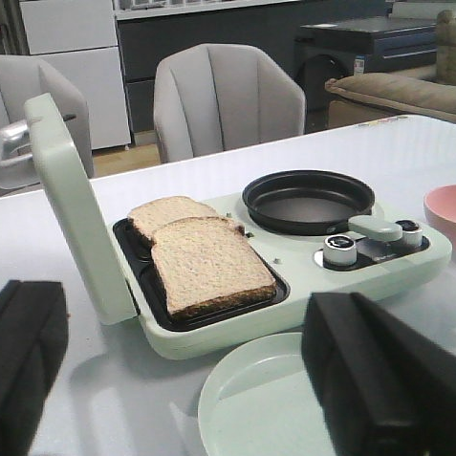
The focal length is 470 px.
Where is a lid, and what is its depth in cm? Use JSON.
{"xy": [58, 166], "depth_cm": 32.7}
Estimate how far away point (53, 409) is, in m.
0.43
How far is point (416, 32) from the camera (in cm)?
216.3
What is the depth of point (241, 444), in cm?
37.6
